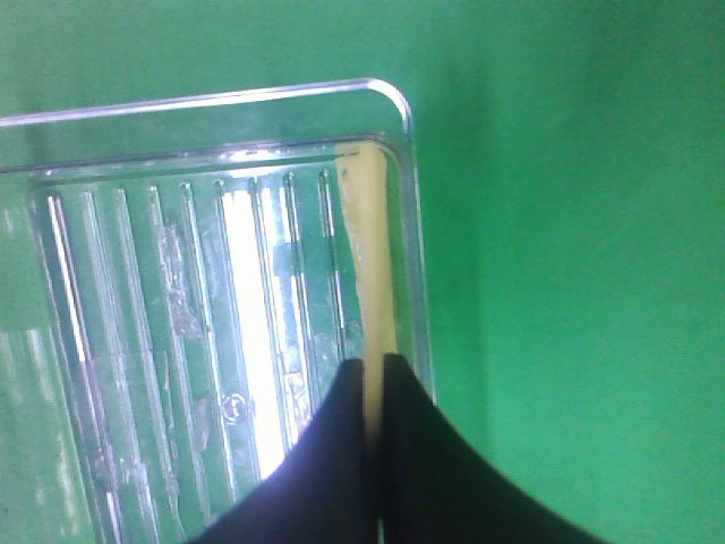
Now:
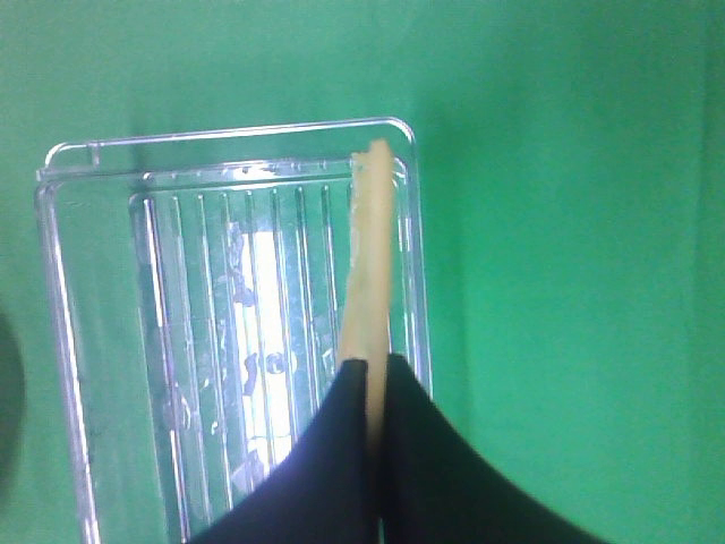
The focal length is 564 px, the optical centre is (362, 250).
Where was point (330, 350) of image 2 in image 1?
[304, 391]
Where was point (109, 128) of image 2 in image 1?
out of view
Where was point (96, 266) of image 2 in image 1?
out of view
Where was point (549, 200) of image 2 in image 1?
[598, 187]
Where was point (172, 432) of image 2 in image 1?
[109, 494]
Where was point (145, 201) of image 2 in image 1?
[49, 198]
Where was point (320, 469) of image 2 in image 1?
on the gripper
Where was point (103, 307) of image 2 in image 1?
[7, 339]
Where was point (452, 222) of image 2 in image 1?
[463, 221]
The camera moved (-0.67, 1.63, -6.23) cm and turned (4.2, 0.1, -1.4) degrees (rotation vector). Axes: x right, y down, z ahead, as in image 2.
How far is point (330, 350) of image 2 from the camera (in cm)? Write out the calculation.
Same point in image 1: (304, 391)
Lens distortion: small
With the camera's turn undone = (304, 391) rotated by (-4.2, -0.1, 1.4) degrees = (298, 434)
Shift in y = 434 - 350 = 84 px
Pixels from centre = 434 - 250 = 184 px
Depth = (focal length · move down - pixels from centre · move ahead) / shift = (564 · 1.63 - 184 · (-6.23)) / 84 = (919.32 - (-1146.32)) / 84 = 2065.64 / 84 = 24.6 cm
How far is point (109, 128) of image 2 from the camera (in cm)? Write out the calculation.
Same point in image 1: out of view, so can't triangulate
Depth ≈ 24.5 cm
